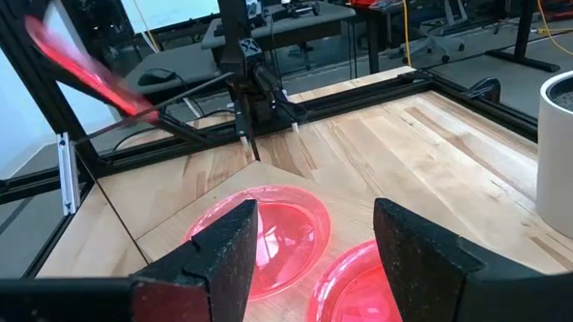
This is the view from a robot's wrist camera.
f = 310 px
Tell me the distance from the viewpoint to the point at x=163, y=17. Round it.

The camera is 266 centimeters from the point at x=163, y=17.

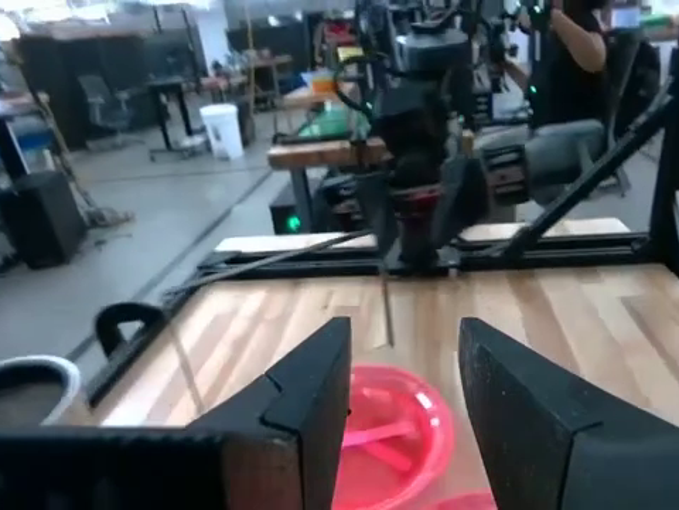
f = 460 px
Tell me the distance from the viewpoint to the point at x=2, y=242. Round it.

The camera is 387 centimeters from the point at x=2, y=242.

